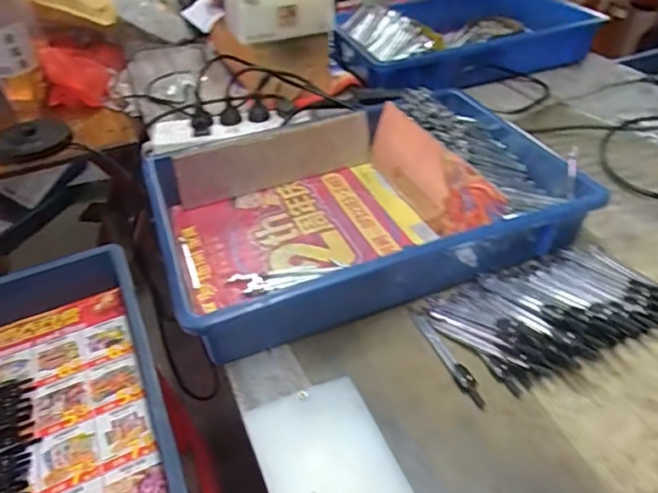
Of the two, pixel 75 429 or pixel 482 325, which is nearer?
pixel 482 325

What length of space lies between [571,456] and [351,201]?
1.162 feet

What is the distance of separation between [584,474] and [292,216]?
1.259 feet

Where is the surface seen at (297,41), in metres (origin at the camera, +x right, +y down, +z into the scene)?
(-0.050, -0.320, 0.787)

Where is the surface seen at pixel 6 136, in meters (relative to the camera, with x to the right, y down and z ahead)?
(-0.584, -0.199, 0.912)

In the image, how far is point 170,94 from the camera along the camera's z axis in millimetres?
880

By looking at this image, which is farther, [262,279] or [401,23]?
[401,23]

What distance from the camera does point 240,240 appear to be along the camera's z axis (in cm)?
56.9

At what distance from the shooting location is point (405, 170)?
24.22 inches

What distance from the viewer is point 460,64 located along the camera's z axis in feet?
2.604

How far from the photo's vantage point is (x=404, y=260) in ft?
1.455

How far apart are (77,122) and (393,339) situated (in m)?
0.846

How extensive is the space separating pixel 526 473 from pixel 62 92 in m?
0.996

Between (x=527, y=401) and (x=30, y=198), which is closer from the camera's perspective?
(x=527, y=401)

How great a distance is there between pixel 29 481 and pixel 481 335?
1.582 feet

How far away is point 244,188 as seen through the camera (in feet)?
2.052

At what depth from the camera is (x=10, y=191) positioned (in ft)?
5.149

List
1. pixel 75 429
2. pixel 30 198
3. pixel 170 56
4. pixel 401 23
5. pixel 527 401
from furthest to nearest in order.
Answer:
1. pixel 30 198
2. pixel 170 56
3. pixel 401 23
4. pixel 75 429
5. pixel 527 401

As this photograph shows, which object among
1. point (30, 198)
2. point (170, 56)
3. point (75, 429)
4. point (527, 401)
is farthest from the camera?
point (30, 198)

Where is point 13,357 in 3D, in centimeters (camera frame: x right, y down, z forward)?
(-40.9, 14.4, 65.3)

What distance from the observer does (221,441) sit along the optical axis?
39.43 inches

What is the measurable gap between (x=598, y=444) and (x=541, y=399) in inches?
1.94

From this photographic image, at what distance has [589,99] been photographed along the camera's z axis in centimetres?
78.7
